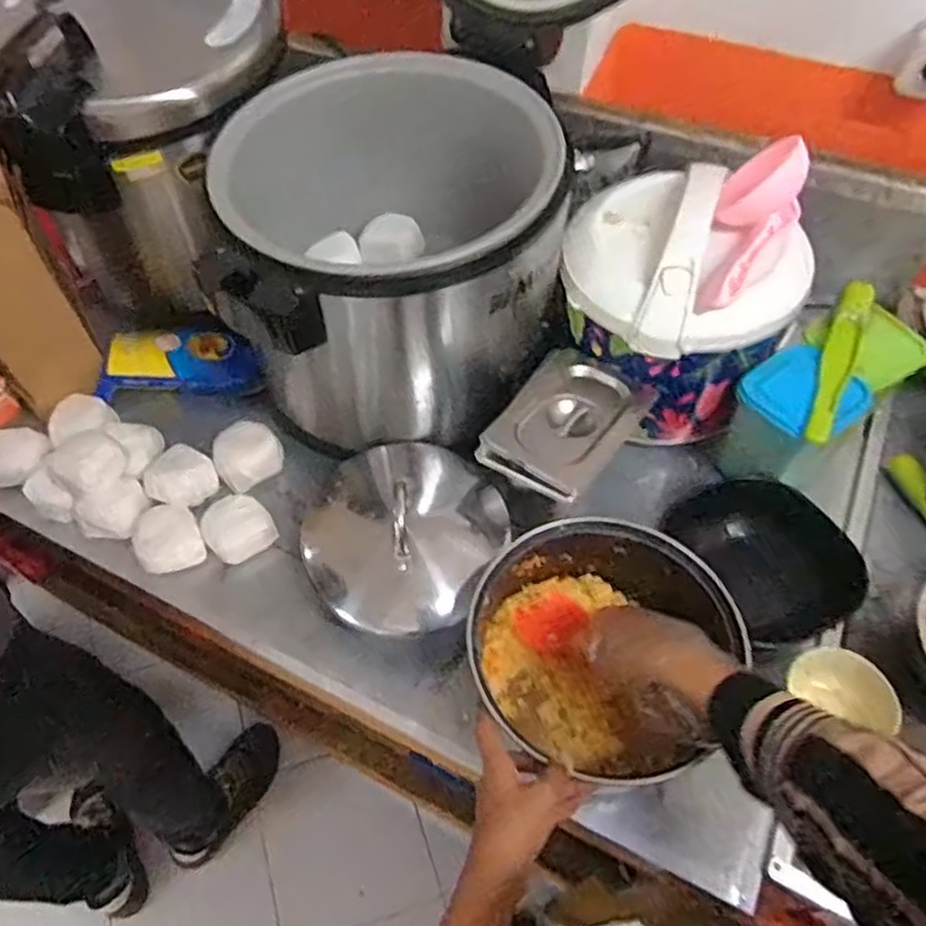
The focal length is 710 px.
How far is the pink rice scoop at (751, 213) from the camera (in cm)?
71.3
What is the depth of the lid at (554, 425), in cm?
75.5
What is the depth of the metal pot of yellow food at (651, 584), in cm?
68.9
